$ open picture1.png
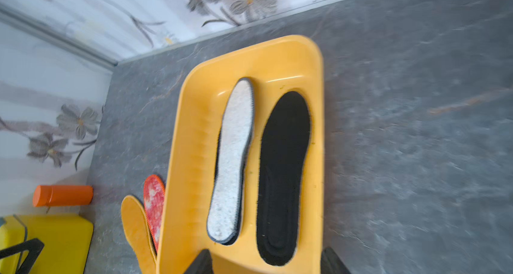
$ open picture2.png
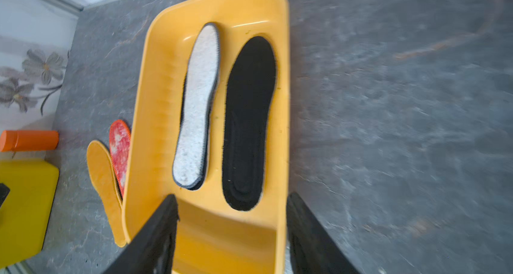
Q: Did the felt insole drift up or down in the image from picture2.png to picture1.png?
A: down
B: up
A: A
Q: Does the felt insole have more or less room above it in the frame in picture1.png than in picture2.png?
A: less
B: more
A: B
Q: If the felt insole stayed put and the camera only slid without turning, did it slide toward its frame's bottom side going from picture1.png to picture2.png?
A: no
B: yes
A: B
